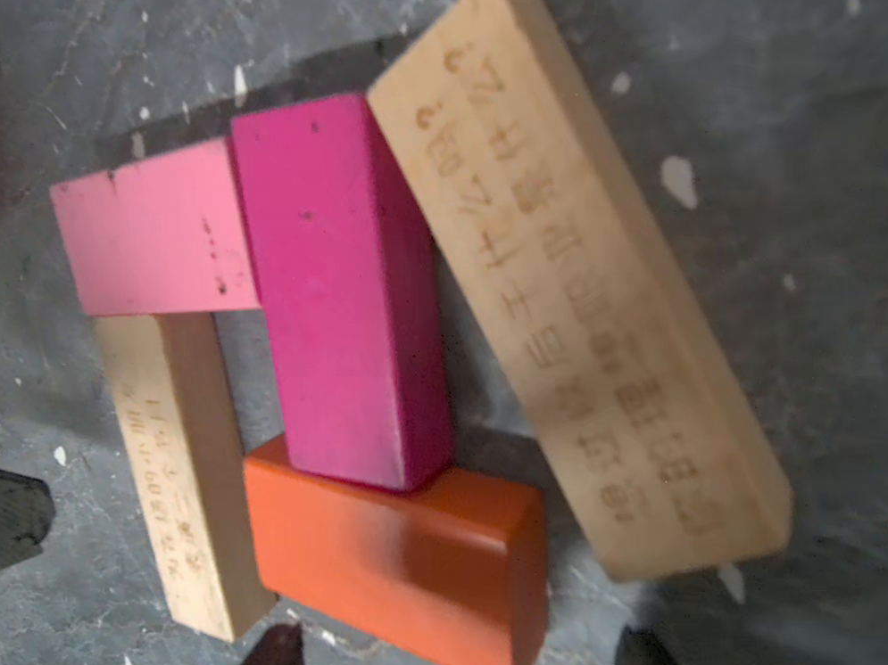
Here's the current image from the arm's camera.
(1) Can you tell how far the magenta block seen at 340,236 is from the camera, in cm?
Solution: 9.5 cm
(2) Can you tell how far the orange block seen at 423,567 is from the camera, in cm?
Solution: 10.2 cm
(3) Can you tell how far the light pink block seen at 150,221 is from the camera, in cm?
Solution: 11.8 cm
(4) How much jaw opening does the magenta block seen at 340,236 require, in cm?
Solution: 3.1 cm
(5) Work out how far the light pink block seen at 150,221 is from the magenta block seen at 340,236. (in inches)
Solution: 1.9 in
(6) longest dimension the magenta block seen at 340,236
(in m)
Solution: 0.060 m
